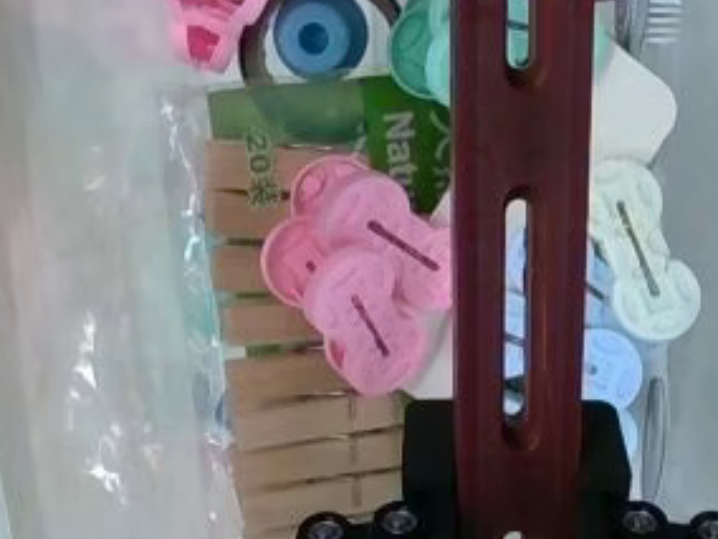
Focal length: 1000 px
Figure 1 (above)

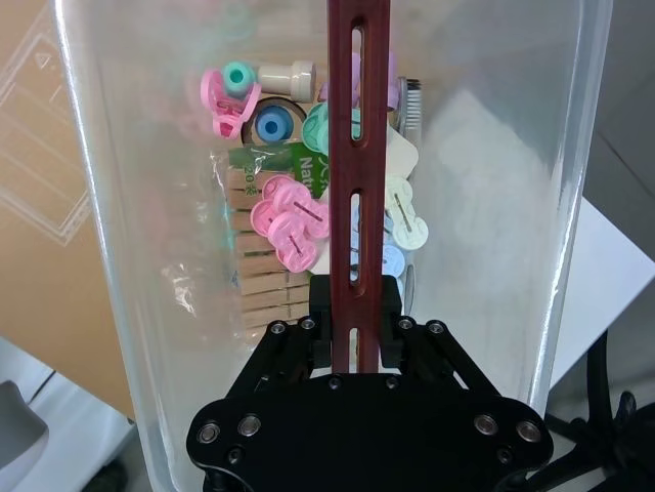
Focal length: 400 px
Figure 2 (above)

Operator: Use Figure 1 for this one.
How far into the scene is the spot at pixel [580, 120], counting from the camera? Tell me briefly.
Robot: Approximately 146 mm.
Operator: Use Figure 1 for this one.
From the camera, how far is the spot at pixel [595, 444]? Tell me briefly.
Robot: It's roughly 159 mm from the lens.
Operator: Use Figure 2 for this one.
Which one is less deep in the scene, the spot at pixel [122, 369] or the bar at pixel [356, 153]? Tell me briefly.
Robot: That's the bar at pixel [356, 153].
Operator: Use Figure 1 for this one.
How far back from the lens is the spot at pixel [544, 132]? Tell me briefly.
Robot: That's 146 mm.
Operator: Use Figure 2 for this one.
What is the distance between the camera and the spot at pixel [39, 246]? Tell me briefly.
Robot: It's roughly 438 mm from the lens.
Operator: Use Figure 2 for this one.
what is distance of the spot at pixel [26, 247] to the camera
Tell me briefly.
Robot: About 437 mm from the camera.
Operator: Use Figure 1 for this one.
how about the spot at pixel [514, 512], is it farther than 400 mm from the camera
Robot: No.
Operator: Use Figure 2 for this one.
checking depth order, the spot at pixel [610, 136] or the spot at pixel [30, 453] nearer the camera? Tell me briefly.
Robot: The spot at pixel [30, 453], by the look of it.
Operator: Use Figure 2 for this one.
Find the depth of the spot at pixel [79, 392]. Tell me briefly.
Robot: It's 636 mm away.
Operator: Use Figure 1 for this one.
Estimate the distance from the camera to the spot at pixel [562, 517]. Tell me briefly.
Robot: It's roughly 156 mm from the lens.
